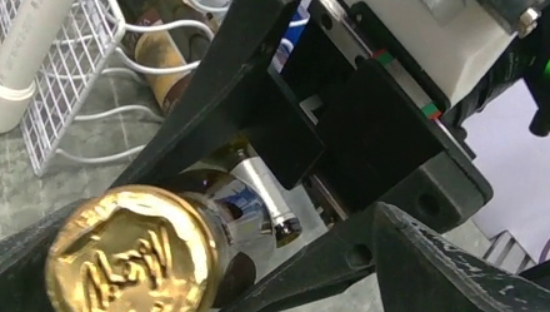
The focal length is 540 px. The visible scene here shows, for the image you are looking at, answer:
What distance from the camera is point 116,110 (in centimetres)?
44.4

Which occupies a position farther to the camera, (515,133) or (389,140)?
(515,133)

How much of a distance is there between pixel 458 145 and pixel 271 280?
81 mm

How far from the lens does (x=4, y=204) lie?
1.130ft

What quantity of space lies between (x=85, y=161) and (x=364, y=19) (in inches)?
10.72

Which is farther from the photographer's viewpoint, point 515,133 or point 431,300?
point 515,133

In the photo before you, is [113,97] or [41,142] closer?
[41,142]

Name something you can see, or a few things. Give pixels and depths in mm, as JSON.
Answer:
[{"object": "gold foil cap", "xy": [133, 271], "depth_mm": 91}]

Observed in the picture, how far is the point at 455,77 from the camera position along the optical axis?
6.74 inches

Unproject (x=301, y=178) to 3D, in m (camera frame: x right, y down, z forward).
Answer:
(0.012, 0.010, 0.241)

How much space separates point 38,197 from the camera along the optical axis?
362 mm

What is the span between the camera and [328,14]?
0.641ft

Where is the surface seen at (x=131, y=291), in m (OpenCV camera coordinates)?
(-0.024, 0.023, 0.090)

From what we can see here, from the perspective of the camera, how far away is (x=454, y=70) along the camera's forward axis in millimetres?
170

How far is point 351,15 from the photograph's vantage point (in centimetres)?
19.4

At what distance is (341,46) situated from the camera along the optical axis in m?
0.197

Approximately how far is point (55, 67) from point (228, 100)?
17.7 cm

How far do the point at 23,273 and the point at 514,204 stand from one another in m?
0.761
